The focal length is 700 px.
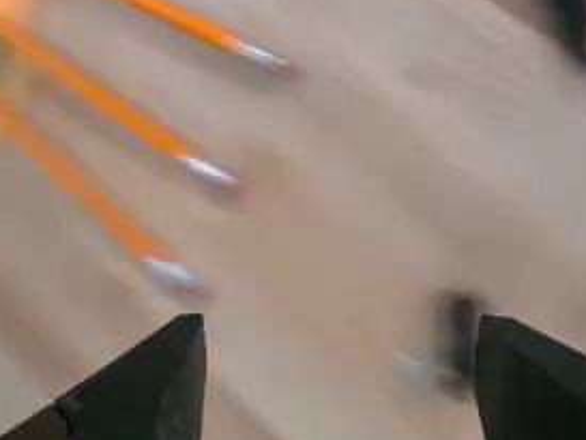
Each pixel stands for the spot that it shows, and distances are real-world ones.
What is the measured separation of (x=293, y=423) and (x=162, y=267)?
3.28 inches

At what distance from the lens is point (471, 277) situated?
0.243 m

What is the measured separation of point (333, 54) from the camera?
26.0cm

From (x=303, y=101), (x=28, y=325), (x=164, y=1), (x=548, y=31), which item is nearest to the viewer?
(x=548, y=31)

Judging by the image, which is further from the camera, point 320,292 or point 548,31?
point 320,292

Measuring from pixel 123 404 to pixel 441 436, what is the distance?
0.199 meters

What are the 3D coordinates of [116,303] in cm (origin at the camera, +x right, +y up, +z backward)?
(-7.8, -3.7, -30.9)

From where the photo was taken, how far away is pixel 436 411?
25.0 centimetres

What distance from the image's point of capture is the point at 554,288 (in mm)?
231

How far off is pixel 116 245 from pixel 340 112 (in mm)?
117

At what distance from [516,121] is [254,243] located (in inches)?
4.28

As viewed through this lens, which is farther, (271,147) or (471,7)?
(271,147)

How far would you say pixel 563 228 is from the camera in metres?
0.229

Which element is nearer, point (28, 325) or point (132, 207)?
point (132, 207)

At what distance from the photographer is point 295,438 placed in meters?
0.274

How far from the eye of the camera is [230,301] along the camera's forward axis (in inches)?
11.18

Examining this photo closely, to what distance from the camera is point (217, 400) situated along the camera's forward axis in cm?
28.9

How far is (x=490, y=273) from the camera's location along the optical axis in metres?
0.240

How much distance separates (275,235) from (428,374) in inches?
3.07

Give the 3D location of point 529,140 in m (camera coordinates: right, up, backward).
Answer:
(0.078, 0.026, -0.232)

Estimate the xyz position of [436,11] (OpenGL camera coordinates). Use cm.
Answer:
(5.0, 7.2, -24.3)

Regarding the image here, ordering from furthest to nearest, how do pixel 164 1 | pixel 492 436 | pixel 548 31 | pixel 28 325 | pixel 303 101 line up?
pixel 28 325 > pixel 164 1 > pixel 303 101 > pixel 548 31 > pixel 492 436

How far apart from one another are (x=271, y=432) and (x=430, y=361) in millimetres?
73
